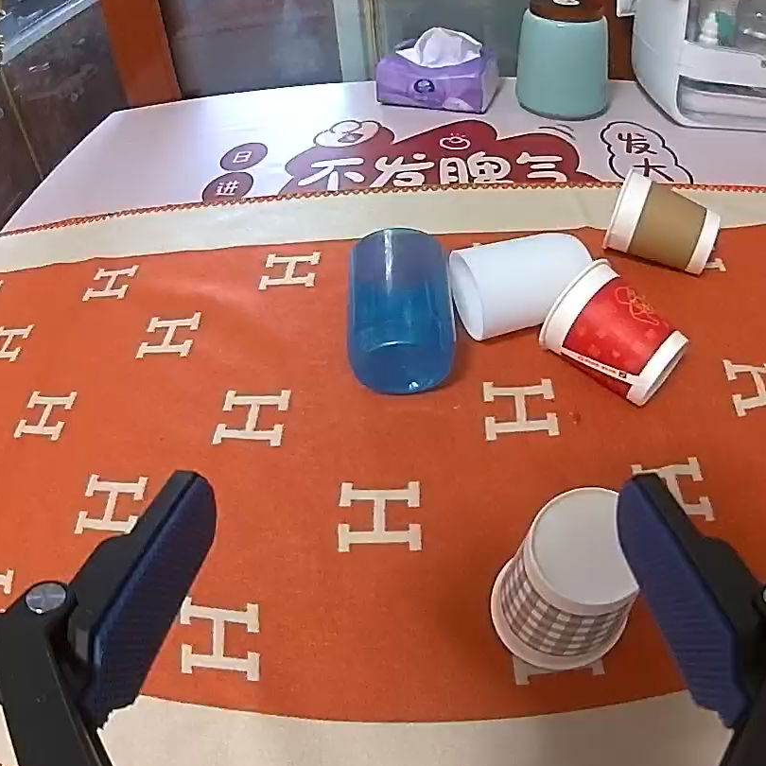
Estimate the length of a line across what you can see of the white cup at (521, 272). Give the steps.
True size ~ 6.3 cm
Endpoints: (513, 238), (535, 326)
Size in the image = sqrt((535 - 513)**2 + (326 - 238)**2) = 91 px
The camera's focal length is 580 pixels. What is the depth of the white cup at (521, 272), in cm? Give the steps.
Depth = focal length * true size / size in the image = 580 * 6.3 / 91 = 40.2 cm
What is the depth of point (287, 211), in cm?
54.8
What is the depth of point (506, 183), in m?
0.567
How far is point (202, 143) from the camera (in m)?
0.679
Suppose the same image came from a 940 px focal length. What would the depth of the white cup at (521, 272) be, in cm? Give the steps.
Depth = focal length * true size / size in the image = 940 * 6.3 / 91 = 65.1 cm
